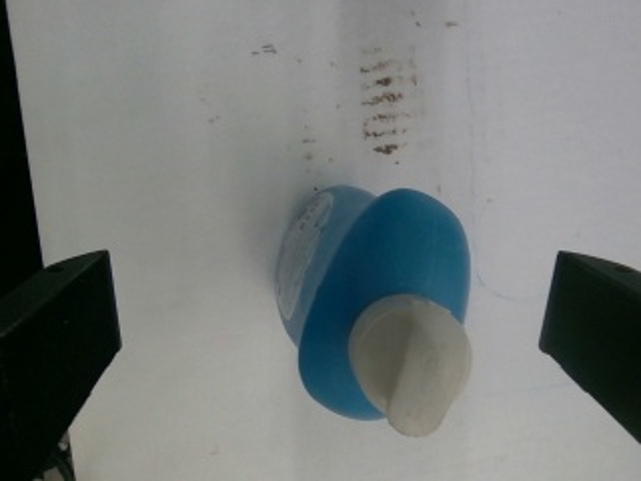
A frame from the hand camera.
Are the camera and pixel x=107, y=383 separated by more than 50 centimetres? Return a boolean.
false
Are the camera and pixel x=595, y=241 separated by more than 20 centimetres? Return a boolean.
true
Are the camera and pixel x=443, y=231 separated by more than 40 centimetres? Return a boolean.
false
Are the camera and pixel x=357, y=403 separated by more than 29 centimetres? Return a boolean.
false
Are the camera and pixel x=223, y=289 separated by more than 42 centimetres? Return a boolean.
false
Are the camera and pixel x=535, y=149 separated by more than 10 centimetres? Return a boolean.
true
